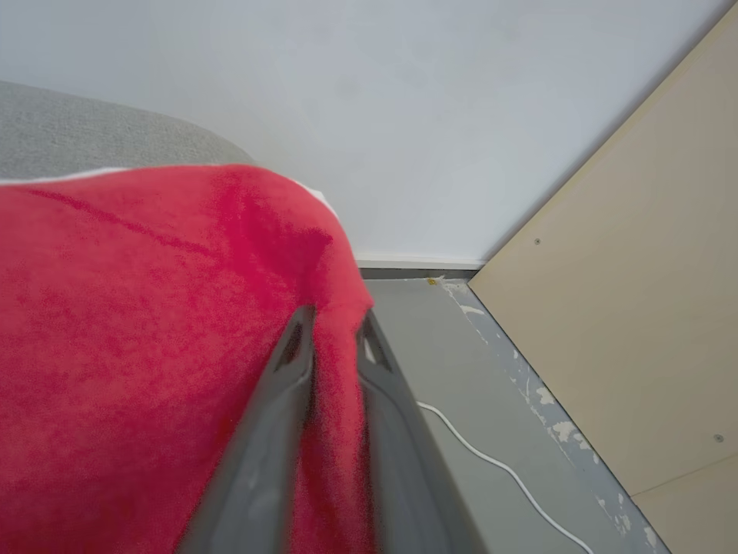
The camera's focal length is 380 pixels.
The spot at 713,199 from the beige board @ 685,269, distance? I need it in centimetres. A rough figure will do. ~12cm
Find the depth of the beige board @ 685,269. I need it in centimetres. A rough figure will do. ~65cm
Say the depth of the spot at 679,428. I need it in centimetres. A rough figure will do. ~63cm
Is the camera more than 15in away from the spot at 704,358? yes
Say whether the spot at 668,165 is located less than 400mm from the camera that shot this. no
